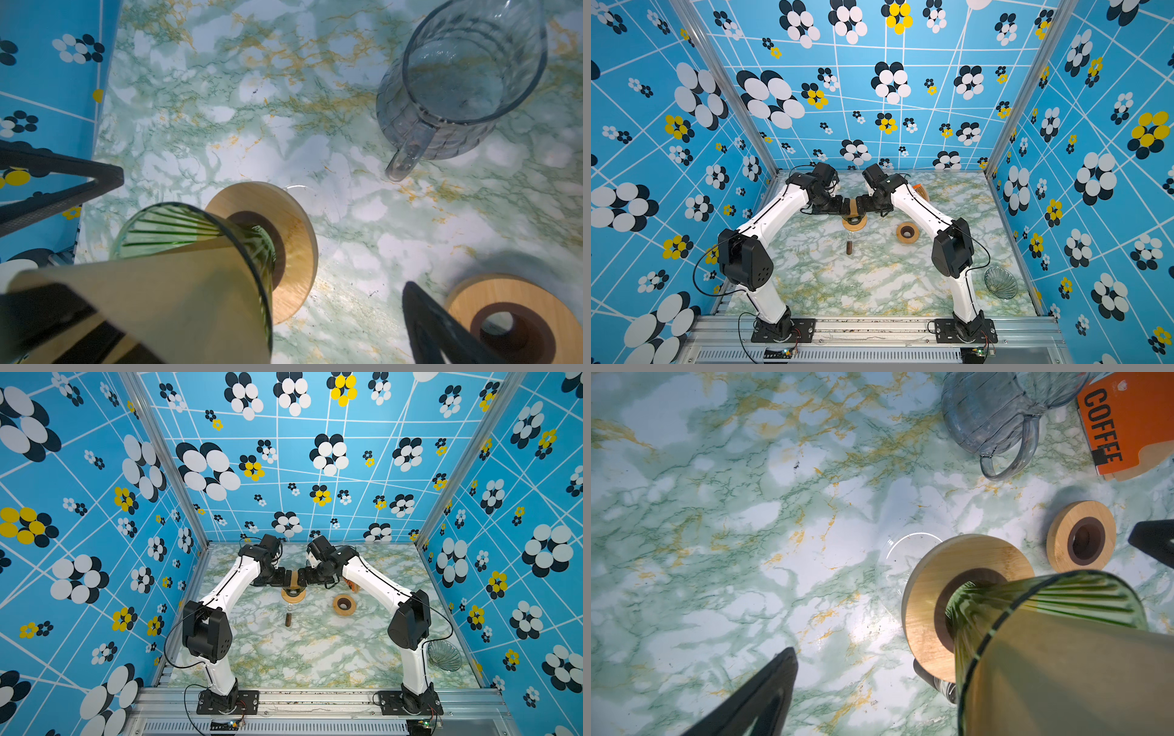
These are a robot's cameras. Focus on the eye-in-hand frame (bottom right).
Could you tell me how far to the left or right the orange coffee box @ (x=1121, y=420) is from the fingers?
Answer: Right: 268 mm.
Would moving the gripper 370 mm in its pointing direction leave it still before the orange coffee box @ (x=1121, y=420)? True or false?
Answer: False.
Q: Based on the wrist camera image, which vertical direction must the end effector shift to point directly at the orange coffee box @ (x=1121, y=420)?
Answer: Up.
